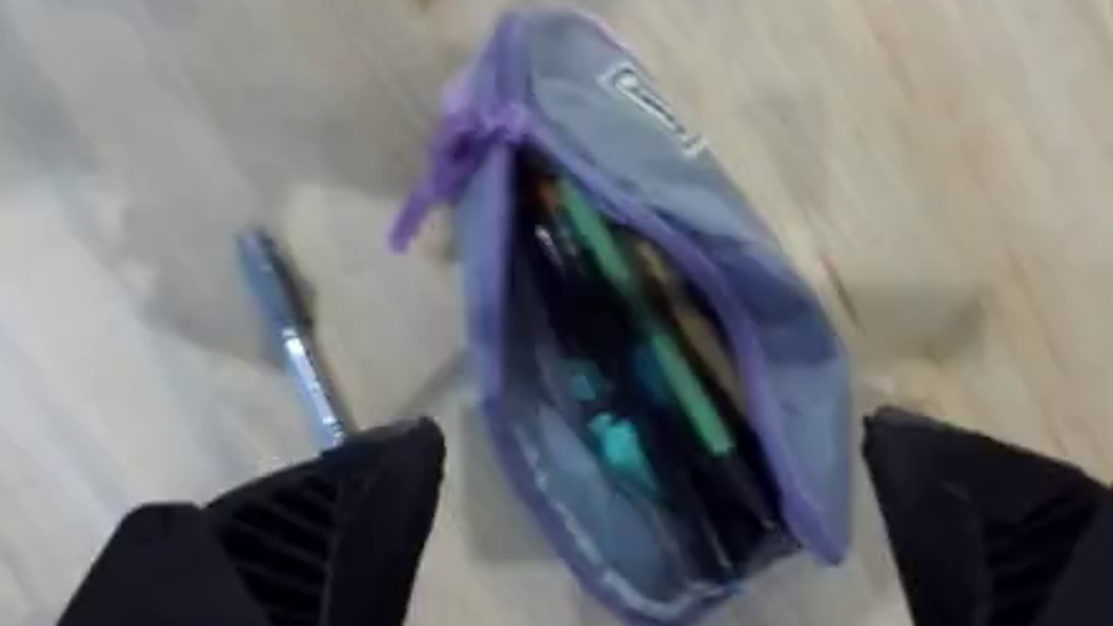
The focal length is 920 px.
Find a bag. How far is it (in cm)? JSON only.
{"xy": [553, 104], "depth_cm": 27.6}
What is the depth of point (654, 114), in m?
0.302
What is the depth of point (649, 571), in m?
0.303
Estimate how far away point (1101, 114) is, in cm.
36.2
